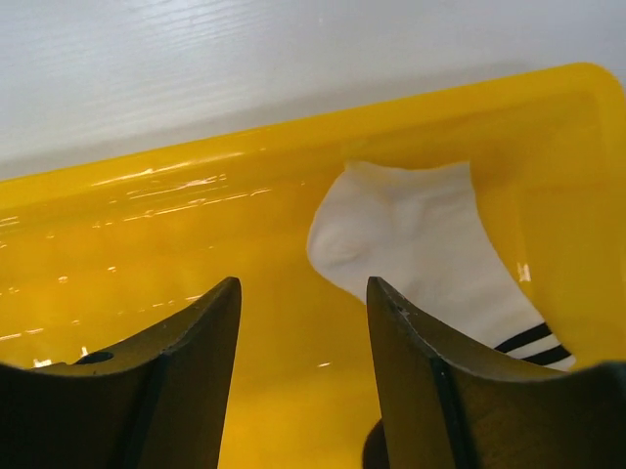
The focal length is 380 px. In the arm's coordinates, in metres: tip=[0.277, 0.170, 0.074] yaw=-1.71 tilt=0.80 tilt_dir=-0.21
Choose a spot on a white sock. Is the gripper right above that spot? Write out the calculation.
White sock: at (405, 227)
Spot straight below the gripper: (297, 267)
Offset right in the picture ~ 0.056 m
Offset up in the picture ~ 0.022 m
Picture right, in the arm's axes = (cos(yaw), sin(yaw)) = (cos(-1.71), sin(-1.71)) = (-0.139, -0.990)
Picture up, in the arm's axes = (-sin(yaw), cos(yaw)) = (0.990, -0.139)
Move = offset right * picture right + offset up * picture up = 0.056 * (-0.139, -0.990) + 0.022 * (0.990, -0.139) = (0.014, -0.058) m
New position = tip + move = (0.277, 0.170) + (0.014, -0.058) = (0.291, 0.112) m
Length of the move = sqrt(0.014**2 + (-0.058)**2) = 0.060 m
Lined up (within 0.02 m)? 0.060 >= 0.02, so no
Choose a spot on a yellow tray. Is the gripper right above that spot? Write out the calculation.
Yellow tray: at (111, 243)
Spot straight below the gripper: (297, 267)
Offset right in the picture ~ -0.099 m
Offset up in the picture ~ 0.012 m
Picture right, in the arm's axes = (cos(yaw), sin(yaw)) = (cos(-1.71), sin(-1.71)) = (-0.139, -0.990)
Picture up, in the arm's axes = (-sin(yaw), cos(yaw)) = (0.990, -0.139)
Move = offset right * picture right + offset up * picture up = -0.099 * (-0.139, -0.990) + 0.012 * (0.990, -0.139) = (0.026, 0.096) m
New position = tip + move = (0.277, 0.170) + (0.026, 0.096) = (0.303, 0.266) m
Length of the move = sqrt(0.026**2 + 0.096**2) = 0.099 m
Lined up (within 0.02 m)? 0.099 >= 0.02, so no
